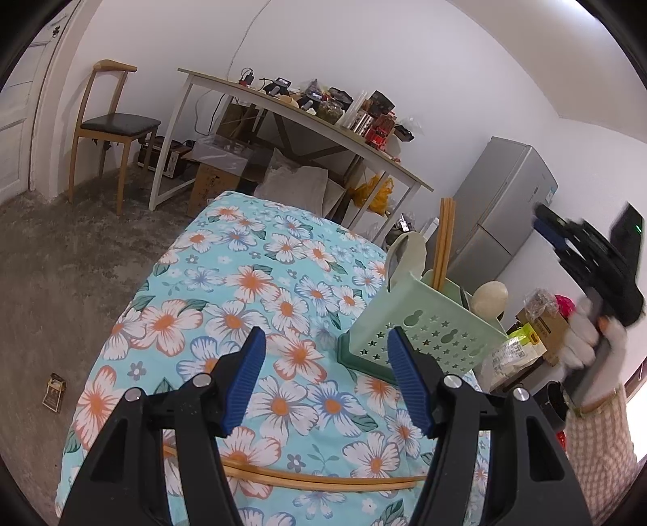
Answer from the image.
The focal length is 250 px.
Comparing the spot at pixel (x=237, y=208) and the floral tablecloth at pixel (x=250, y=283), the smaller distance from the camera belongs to the floral tablecloth at pixel (x=250, y=283).
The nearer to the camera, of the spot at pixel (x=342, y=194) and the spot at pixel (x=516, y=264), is the spot at pixel (x=342, y=194).
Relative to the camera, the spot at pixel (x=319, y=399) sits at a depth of 22 cm.
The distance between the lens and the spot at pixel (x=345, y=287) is 39 cm.
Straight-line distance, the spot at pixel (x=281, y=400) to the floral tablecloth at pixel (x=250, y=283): 14 cm.
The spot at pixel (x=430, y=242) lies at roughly 218 cm from the camera.
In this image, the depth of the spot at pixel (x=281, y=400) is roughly 20 cm.
